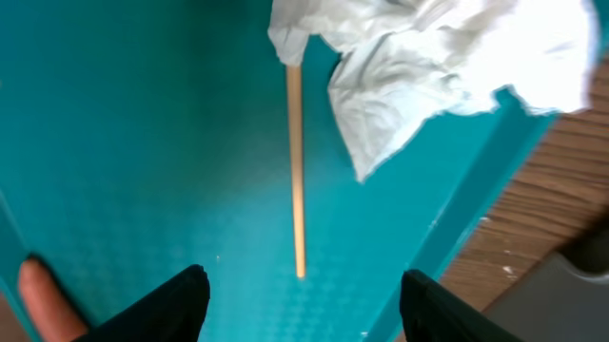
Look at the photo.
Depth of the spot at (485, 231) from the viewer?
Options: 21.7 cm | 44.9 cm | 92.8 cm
21.7 cm
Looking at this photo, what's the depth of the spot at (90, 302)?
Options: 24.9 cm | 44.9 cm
24.9 cm
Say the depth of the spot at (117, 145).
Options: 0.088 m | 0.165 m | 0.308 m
0.165 m
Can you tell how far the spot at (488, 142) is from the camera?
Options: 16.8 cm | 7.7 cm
16.8 cm
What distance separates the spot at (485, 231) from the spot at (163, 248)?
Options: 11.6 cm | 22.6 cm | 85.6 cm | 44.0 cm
22.6 cm
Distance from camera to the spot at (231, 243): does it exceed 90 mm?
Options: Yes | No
Yes
